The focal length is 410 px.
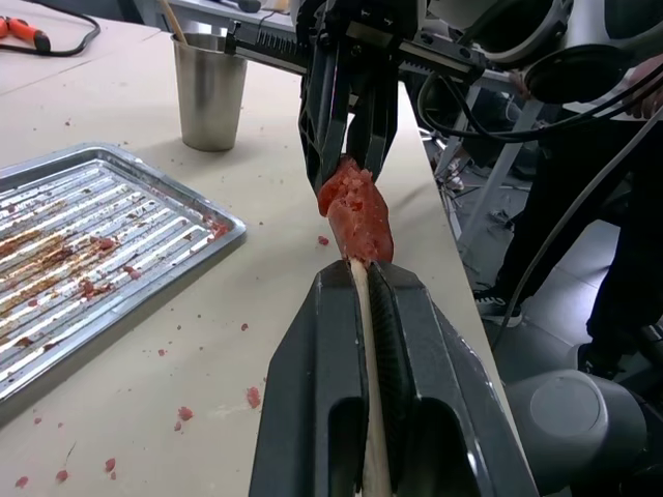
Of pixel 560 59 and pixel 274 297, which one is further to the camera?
pixel 560 59

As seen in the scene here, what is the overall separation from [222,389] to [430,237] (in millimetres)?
192

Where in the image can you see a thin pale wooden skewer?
(371, 360)

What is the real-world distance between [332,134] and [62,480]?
15.1 centimetres

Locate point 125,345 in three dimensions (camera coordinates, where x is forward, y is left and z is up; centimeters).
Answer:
(17.6, 8.9, -4.1)

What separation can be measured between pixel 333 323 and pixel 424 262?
217mm

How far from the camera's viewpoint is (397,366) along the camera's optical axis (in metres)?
0.064

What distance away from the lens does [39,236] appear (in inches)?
8.78

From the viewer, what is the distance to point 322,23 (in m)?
0.165

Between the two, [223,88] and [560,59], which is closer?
[560,59]

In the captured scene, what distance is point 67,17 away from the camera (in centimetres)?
65.7

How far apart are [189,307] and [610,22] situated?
0.327 meters

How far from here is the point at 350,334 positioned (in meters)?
0.067

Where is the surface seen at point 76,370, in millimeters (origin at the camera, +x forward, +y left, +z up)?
(162, 102, -47)

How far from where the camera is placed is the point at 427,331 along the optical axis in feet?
0.224

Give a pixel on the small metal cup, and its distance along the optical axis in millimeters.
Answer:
(208,92), 342 millimeters

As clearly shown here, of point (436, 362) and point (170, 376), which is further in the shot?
point (170, 376)

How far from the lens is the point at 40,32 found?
0.487m

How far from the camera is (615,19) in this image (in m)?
0.273
